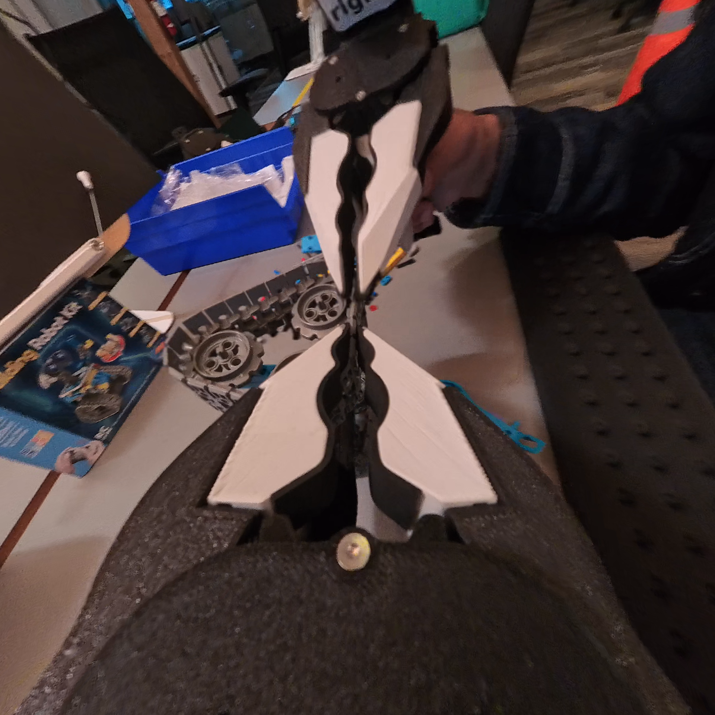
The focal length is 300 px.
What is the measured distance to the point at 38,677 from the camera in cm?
22.9

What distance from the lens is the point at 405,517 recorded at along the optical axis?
0.238ft

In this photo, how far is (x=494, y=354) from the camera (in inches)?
11.07

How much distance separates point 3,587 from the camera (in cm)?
27.9

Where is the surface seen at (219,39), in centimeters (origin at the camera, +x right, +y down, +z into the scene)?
(-179.2, -414.0, 390.8)

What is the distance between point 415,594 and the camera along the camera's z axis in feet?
0.153

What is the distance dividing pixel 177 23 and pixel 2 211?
14.976 feet

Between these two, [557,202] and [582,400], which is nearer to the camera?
[582,400]

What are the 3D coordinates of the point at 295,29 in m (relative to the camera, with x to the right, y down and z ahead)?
(-0.507, -2.693, 2.467)

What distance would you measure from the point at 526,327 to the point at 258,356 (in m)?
0.240

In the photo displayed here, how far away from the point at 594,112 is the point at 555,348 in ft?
0.678

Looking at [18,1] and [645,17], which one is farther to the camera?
[18,1]

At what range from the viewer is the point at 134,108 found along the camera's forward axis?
1.094m

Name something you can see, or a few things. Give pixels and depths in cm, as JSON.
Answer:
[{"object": "tracked assembly", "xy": [247, 340], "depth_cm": 16.0}, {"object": "table", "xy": [444, 329], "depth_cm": 31.3}, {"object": "thin black linked strip", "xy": [350, 387], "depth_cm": 13.8}, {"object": "printed kit box", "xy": [66, 387], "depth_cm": 31.8}, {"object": "dimpled black mat", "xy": [619, 387], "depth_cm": 21.7}]

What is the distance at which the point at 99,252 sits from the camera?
339 mm

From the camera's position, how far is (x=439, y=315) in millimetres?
326

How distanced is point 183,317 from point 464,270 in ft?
1.339

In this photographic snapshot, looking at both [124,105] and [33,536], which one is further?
[124,105]
